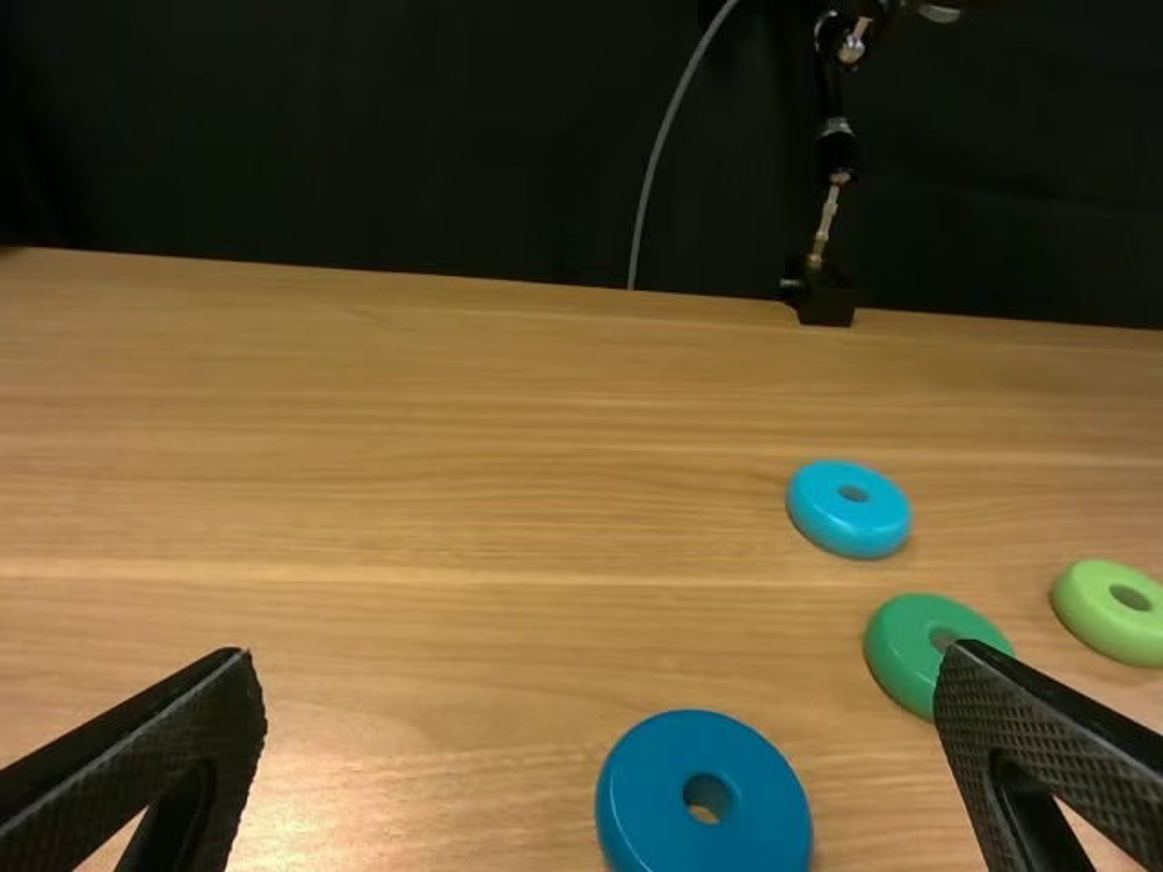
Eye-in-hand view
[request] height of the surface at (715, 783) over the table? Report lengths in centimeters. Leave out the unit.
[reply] 1.7
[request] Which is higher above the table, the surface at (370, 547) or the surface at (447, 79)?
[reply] surface at (447, 79)
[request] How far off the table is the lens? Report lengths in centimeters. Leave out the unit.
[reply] 22.3
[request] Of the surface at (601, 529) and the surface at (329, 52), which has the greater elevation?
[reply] surface at (329, 52)
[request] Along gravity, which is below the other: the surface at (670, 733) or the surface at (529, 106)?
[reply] surface at (670, 733)
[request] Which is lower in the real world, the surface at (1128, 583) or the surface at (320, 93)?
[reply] surface at (1128, 583)
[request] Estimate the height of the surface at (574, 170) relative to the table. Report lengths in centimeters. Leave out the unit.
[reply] 7.3
